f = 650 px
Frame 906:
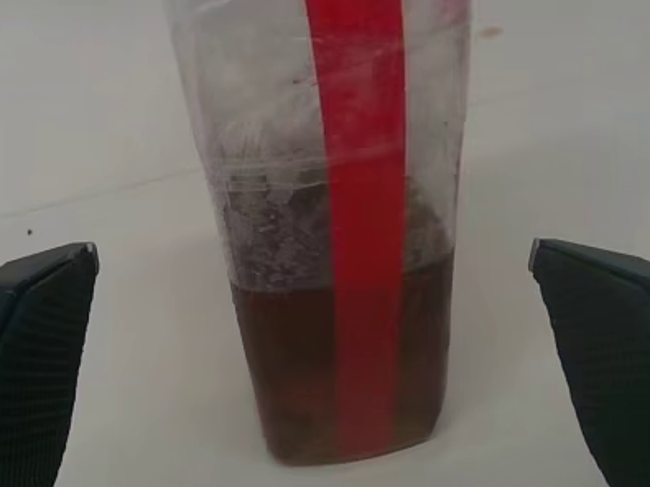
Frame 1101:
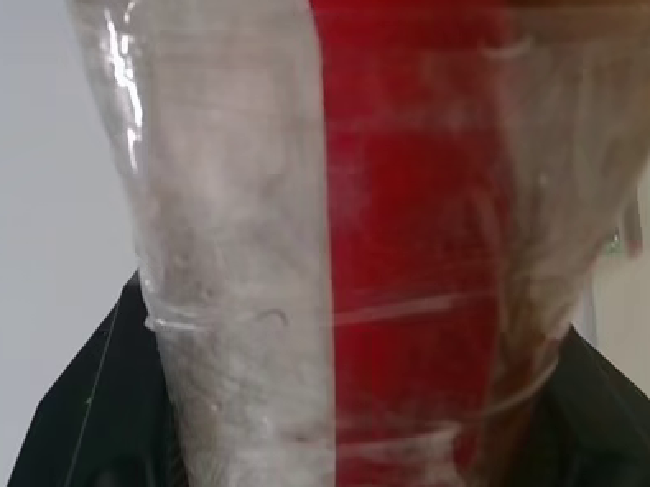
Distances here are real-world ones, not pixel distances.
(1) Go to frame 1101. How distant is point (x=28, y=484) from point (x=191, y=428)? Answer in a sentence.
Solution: A straight line from point (x=191, y=428) to point (x=28, y=484) would be 0.016 metres long.
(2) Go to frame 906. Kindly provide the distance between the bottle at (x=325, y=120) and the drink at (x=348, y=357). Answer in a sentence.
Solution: As the crow flies, the bottle at (x=325, y=120) to the drink at (x=348, y=357) is 0.053 metres.
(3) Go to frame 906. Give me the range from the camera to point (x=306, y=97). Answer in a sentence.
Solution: The distance from the camera to point (x=306, y=97) is 0.104 metres.
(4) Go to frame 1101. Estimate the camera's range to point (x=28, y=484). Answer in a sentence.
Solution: Relative to the camera, point (x=28, y=484) sits at a depth of 0.059 metres.
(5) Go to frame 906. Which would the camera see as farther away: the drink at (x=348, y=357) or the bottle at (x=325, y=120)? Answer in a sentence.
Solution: Depth comparison of the drink at (x=348, y=357) and the bottle at (x=325, y=120): the farther is the drink.
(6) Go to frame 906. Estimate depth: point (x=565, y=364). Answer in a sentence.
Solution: Judging by eye, point (x=565, y=364) is 0.100 metres from the camera.
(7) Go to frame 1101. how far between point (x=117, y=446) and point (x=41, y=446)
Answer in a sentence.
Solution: Measured point to point, point (x=117, y=446) and point (x=41, y=446) are 0.008 metres apart.
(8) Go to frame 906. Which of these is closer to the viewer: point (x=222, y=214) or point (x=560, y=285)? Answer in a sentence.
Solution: Looking at point (x=222, y=214) and point (x=560, y=285), what sits nearer the lens is point (x=560, y=285).
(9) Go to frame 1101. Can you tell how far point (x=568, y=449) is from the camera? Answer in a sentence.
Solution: The range from the camera to point (x=568, y=449) is 0.068 metres.
